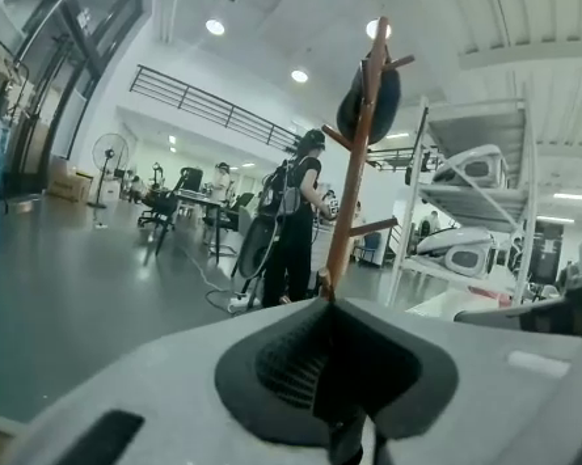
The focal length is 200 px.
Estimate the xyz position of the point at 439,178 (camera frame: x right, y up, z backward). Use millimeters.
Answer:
(804, 277, -855)

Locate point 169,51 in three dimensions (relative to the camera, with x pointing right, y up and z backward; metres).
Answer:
(-3.677, 4.769, -3.851)

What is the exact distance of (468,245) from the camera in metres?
0.695

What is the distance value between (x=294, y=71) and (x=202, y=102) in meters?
3.025

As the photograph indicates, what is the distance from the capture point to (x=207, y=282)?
6.354ft

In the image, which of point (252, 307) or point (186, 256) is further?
point (186, 256)

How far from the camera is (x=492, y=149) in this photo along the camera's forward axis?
57.1 cm

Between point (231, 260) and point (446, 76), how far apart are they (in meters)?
3.347

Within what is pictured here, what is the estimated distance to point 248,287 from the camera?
190.8 centimetres

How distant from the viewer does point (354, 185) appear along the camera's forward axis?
359 mm

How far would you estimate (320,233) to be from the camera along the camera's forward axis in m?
1.893

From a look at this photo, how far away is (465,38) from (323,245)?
2.343 meters

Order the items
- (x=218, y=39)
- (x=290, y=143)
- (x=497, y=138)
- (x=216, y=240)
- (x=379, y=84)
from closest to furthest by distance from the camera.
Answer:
1. (x=379, y=84)
2. (x=497, y=138)
3. (x=216, y=240)
4. (x=218, y=39)
5. (x=290, y=143)

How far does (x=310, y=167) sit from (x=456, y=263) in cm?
105.7

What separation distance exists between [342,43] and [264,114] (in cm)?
334.8

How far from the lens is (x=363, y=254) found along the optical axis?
14.201ft

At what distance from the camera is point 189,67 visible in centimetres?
432.0

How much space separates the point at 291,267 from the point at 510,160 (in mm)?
1812

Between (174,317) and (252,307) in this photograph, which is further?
(252,307)

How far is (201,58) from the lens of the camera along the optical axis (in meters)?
4.353

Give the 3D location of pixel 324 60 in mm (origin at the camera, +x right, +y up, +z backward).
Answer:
(787, 5006, -4432)

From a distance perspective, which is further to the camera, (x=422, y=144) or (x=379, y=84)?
(x=422, y=144)

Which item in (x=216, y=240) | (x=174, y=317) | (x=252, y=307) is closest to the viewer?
(x=174, y=317)
